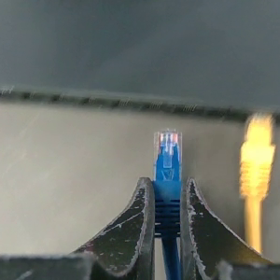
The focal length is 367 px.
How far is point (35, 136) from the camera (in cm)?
17.7
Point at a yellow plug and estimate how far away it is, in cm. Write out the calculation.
Pixel: (258, 158)
Edge pixels: (239, 181), (270, 185)
Span in pixels = √((270 - 239)² + (185 - 181)²) = 31 px
Real span ≈ 1.3 cm
Distance from the camera = focal length · real span / span in pixels = 367 · 1.3 / 31 = 15.4 cm
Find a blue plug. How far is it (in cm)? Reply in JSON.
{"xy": [167, 155], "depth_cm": 14.3}
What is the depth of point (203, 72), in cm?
15.2
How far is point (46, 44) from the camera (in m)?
0.161
